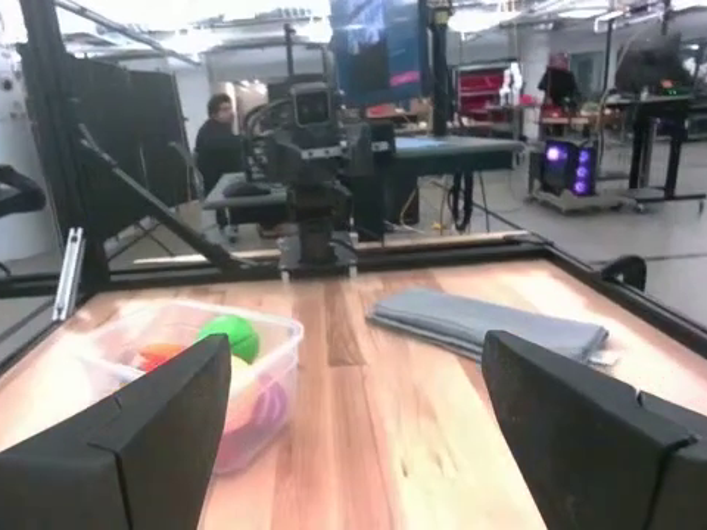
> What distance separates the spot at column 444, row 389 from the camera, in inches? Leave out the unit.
17.5
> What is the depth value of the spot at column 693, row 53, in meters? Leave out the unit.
4.841
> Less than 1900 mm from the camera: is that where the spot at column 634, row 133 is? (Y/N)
N
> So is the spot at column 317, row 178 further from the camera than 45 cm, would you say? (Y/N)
Y
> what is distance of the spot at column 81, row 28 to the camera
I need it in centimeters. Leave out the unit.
399.7
